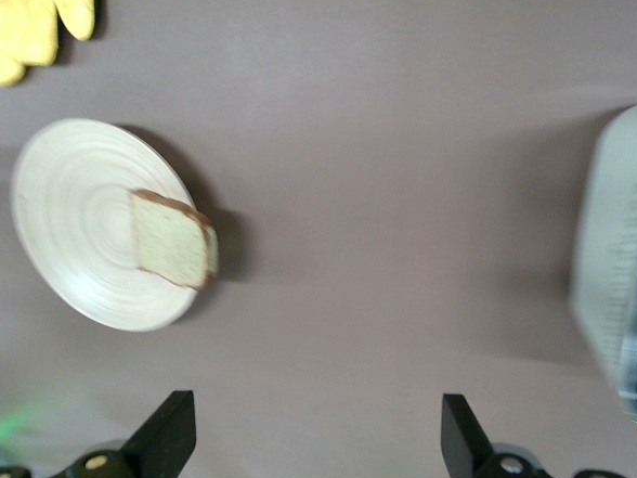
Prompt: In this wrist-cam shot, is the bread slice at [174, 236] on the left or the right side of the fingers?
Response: Left for the bread slice at [174, 236].

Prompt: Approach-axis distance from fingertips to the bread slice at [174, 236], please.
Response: About 38.0 cm along the axis.

